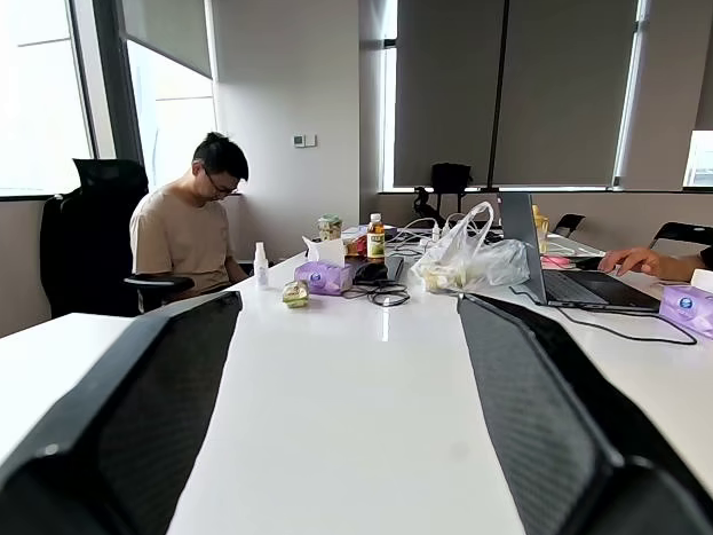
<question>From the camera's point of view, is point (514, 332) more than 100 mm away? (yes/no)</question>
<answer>No.</answer>
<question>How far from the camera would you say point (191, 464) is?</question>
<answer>Roughly 70 mm from the viewpoint.</answer>
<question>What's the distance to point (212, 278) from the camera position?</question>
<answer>About 1459 mm from the camera.</answer>
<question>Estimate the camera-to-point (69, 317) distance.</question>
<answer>Around 686 mm.</answer>
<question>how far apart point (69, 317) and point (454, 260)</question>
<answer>I'd say 833 mm.</answer>
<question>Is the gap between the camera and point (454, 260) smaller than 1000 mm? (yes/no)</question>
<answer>Yes.</answer>
